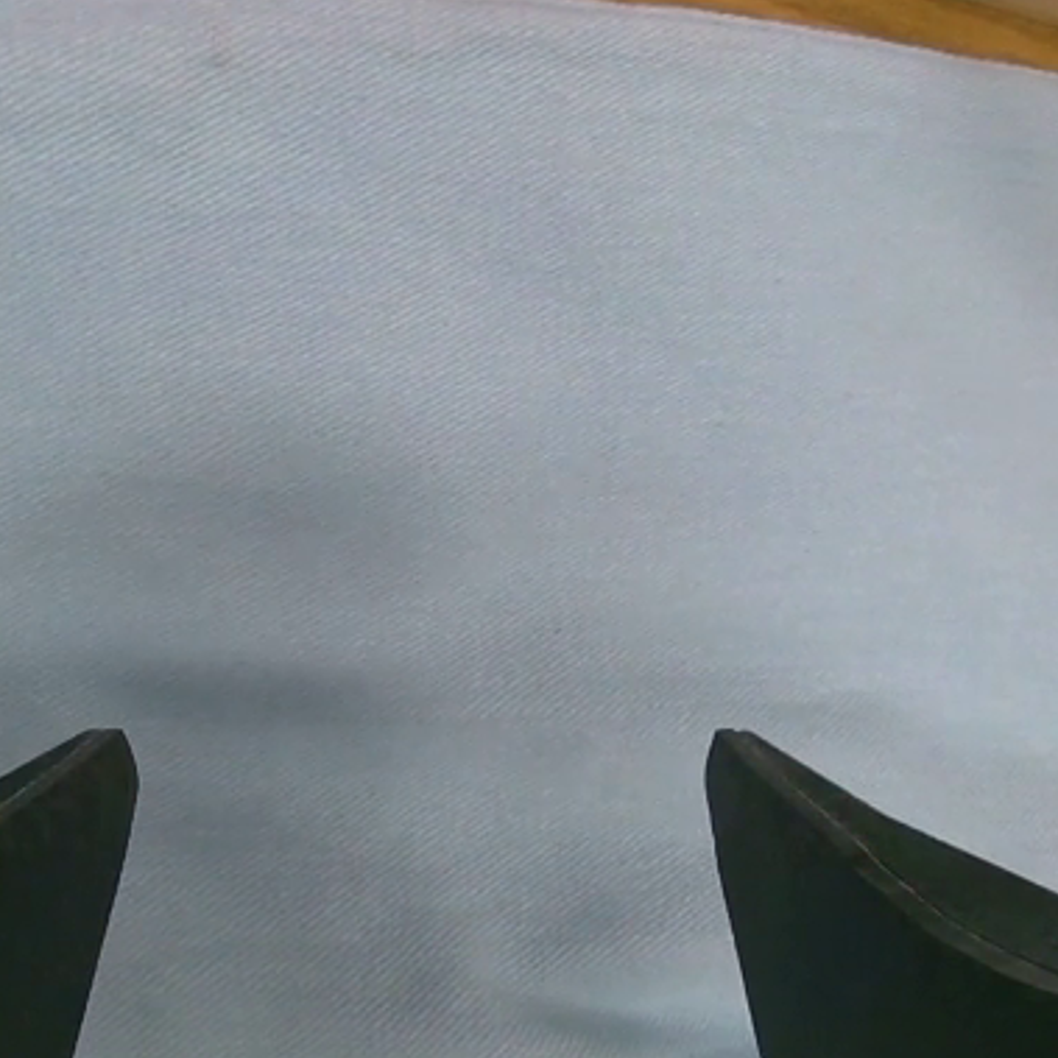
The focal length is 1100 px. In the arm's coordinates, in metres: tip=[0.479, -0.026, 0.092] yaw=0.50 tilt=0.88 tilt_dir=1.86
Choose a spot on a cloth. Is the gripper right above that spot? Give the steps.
Cloth: pixel (414, 397)
Going straight down, the gripper lands at: (345, 706)
Gap right in the picture ~ 0.013 m
Gap up in the picture ~ 0.060 m
Picture right, in the arm's axes = (cos(yaw), sin(yaw)) = (cos(0.50), sin(0.50)) = (0.878, 0.479)
Picture up, in the arm's axes = (-sin(yaw), cos(yaw)) = (-0.479, 0.878)
Move = gap right * picture right + gap up * picture up = 0.013 * (0.878, 0.479) + 0.060 * (-0.479, 0.878) = (-0.017, 0.059) m
Goal = tip + move = (0.479, -0.026) + (-0.017, 0.059) = (0.462, 0.033) m
Distance to move = sqrt((-0.017)**2 + 0.059**2) = 0.061 m
Lined up (within 0.02 m)? 0.061 >= 0.02, so no
